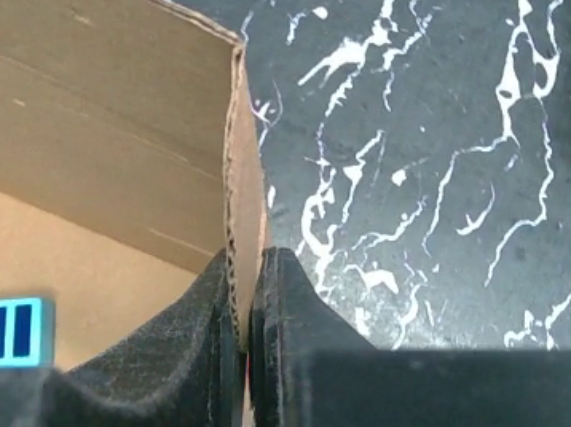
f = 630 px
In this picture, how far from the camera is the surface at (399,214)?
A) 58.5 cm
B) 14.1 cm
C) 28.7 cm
C)
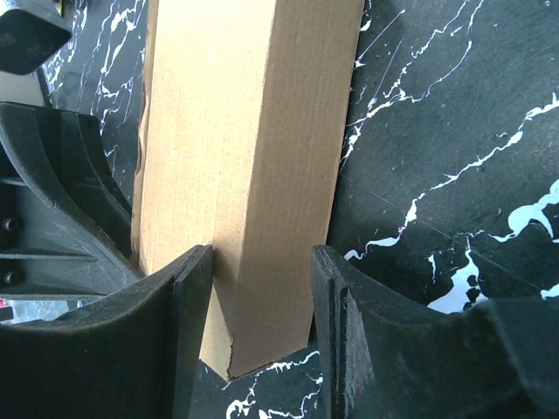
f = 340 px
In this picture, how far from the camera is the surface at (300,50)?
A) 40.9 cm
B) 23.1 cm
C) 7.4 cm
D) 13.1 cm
D)
